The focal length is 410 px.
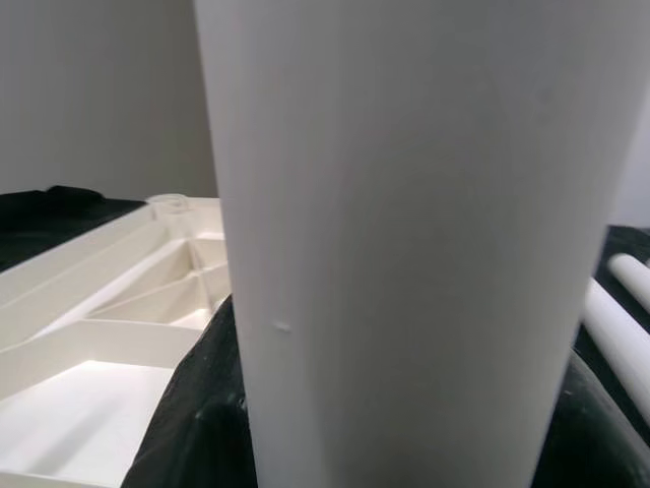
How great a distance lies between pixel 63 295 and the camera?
307mm

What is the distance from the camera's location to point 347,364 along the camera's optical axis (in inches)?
2.17

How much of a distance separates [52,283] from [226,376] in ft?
1.048

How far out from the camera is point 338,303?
2.07 inches

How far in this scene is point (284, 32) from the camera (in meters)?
0.043

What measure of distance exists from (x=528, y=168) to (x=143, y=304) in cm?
29.9

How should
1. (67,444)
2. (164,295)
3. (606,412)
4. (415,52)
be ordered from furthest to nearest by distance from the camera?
1. (164,295)
2. (67,444)
3. (606,412)
4. (415,52)

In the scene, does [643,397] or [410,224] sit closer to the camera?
[410,224]

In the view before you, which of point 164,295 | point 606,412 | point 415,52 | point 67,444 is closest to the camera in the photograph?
point 415,52

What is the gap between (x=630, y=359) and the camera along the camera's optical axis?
21.5cm

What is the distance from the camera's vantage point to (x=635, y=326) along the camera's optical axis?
9.16 inches

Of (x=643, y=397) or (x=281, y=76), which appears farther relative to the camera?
(x=643, y=397)

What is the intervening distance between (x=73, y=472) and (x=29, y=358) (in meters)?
0.097

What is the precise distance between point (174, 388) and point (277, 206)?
0.033m

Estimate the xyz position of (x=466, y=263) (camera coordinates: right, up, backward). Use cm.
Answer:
(1.7, -0.3, -4.9)

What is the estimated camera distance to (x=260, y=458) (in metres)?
0.063

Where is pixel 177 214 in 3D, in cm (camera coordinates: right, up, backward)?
(-18.5, 3.3, -51.0)

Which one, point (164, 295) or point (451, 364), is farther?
point (164, 295)

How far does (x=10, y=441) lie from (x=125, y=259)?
0.700 feet

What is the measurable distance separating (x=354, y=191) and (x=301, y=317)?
1.9 cm

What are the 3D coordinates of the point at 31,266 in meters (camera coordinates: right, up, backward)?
(-0.245, -0.022, -0.339)

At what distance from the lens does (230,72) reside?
0.157 ft

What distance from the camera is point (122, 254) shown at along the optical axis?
38.7 cm
